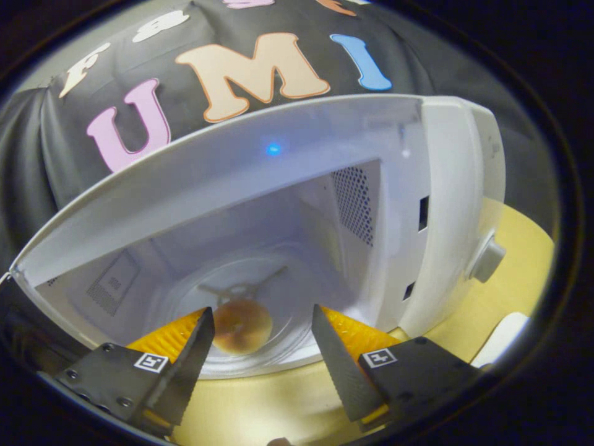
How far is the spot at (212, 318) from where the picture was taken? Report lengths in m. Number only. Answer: 0.128
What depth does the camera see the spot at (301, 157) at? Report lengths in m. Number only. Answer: 0.068
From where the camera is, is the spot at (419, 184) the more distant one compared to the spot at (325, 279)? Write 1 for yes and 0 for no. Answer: 0
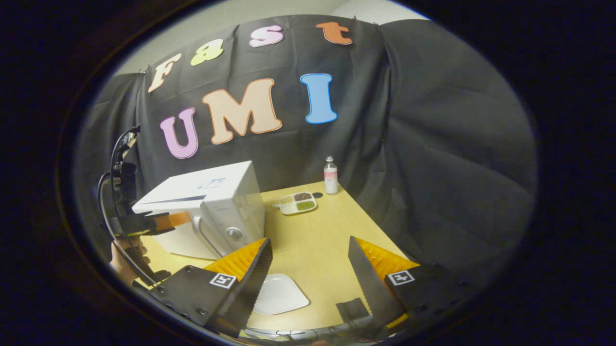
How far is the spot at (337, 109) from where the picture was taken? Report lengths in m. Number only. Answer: 0.712
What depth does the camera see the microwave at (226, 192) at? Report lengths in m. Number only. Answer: 0.316
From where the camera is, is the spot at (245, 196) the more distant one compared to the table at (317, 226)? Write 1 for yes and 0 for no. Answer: 0
